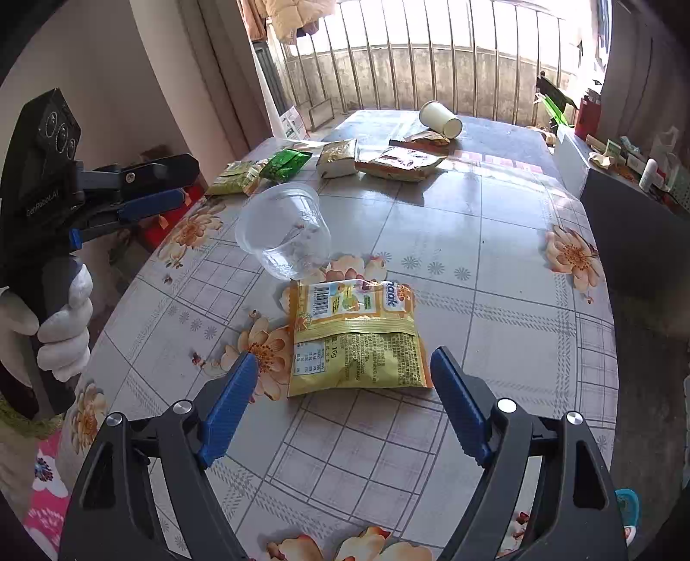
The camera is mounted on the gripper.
Along the camera's viewing axis, the cup near (285, 233) is 0.197 meters out.
Along the camera's viewing axis, the tablecloth near (475, 268) is 0.216 meters out.
Along the camera's viewing axis, the yellow snack packet near (358, 341) is 0.164 meters out.
